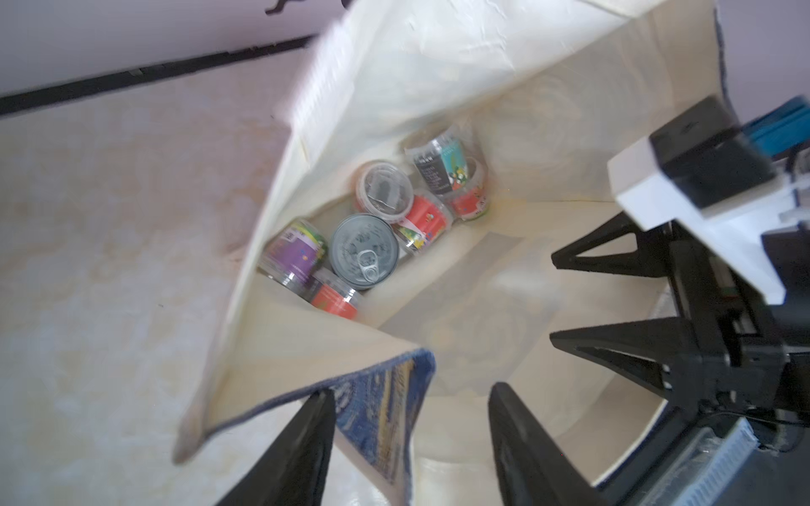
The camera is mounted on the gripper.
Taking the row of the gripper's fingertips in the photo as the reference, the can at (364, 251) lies above it.
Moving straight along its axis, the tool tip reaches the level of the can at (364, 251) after 0.20 meters.
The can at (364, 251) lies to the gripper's left.
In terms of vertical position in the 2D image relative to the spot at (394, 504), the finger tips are further up.
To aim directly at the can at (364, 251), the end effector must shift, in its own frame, down.
